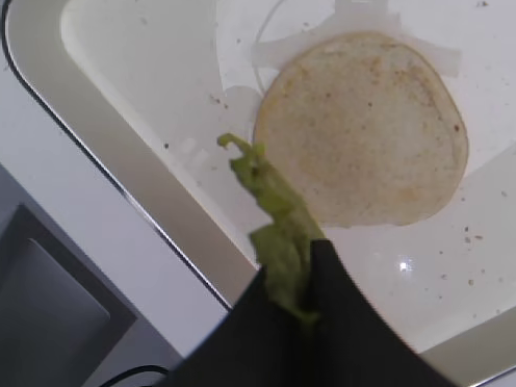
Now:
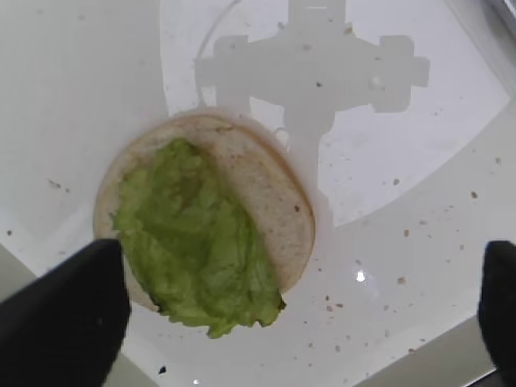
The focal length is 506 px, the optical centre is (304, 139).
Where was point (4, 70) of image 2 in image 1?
out of view
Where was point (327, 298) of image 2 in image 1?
[466, 229]
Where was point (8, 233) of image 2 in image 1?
[165, 146]
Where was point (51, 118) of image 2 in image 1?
[220, 32]
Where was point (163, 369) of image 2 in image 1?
hidden
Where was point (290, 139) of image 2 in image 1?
[450, 61]
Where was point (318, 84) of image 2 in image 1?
[487, 4]
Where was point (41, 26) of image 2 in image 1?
out of view
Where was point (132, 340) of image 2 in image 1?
hidden
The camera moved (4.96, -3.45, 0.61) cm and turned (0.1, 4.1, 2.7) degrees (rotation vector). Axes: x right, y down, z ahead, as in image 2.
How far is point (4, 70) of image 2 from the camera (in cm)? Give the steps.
In image 1: out of view, so can't triangulate
Depth ~ 20.1 cm
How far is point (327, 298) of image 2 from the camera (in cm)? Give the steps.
In image 1: (466, 229)
Lens distortion: small
Without the rotation = (466, 229) rotated by (-0.1, -4.1, -2.7) degrees = (431, 221)
Shift in x = 431 - 327 = 104 px
Pixels from centre = 431 - 304 = 127 px
Depth = (focal length * move right - pixels from centre * move ahead) / shift = (506 * 4.96 - 127 * 0.61) / 104 = (2509.76 - 77.47) / 104 = 2432.29 / 104 = 23.4 cm
